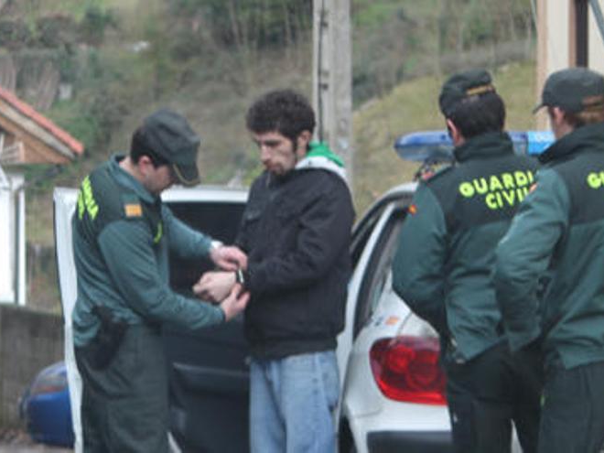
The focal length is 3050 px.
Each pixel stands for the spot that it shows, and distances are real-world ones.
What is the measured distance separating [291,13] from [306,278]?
57162mm

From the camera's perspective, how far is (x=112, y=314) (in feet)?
36.6

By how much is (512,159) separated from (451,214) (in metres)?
0.37

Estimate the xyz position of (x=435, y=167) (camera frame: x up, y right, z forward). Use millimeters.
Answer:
(229, 513, 11762)

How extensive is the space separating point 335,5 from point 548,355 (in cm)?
1067

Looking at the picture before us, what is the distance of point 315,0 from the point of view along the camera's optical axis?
20.1 meters

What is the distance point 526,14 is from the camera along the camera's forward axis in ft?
136

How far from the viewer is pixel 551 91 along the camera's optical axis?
969 centimetres

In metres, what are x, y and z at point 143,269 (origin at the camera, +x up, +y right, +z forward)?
(-0.15, -0.57, 10.98)

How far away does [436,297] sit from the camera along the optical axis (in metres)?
10.2

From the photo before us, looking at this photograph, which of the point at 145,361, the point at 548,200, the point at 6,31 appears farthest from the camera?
the point at 6,31

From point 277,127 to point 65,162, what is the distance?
34.3 m

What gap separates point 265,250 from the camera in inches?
452

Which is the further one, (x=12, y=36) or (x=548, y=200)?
(x=12, y=36)

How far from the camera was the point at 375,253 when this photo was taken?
39.9 feet

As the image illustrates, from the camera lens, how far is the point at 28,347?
2784cm

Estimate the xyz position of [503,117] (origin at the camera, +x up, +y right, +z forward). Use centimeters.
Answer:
(37, 69, 1050)

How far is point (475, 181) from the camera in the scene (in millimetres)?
10269

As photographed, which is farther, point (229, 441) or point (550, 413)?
point (229, 441)

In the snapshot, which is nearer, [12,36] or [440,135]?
[440,135]

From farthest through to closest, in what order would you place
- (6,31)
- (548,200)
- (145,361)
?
(6,31) → (145,361) → (548,200)

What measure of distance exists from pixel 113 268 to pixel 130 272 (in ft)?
0.29

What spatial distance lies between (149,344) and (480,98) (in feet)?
5.50
